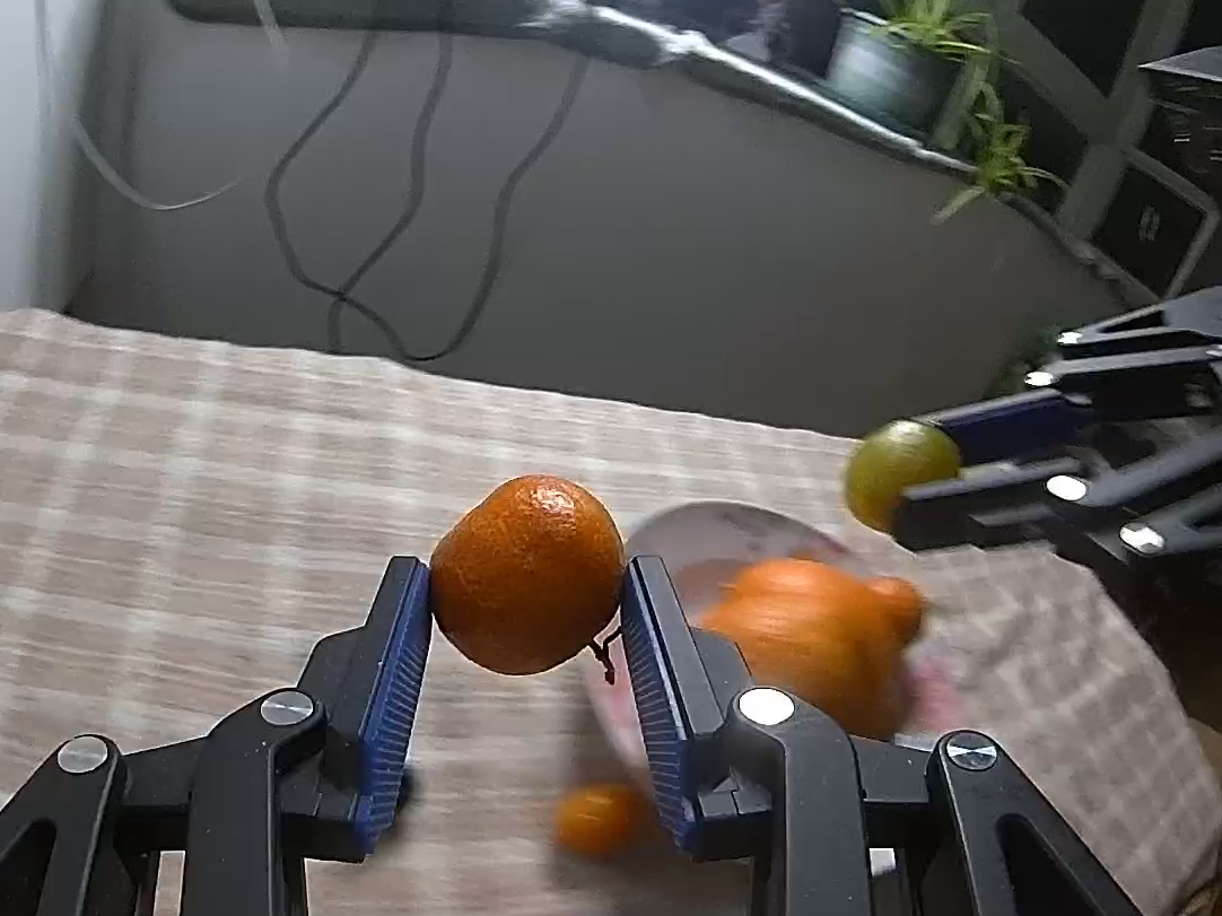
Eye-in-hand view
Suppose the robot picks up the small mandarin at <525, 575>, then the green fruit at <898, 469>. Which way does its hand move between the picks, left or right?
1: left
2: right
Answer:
2
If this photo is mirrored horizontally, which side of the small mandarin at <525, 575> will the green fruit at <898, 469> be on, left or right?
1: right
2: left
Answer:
2
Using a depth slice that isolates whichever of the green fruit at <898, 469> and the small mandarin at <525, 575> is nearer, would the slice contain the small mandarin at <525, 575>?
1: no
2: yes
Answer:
2
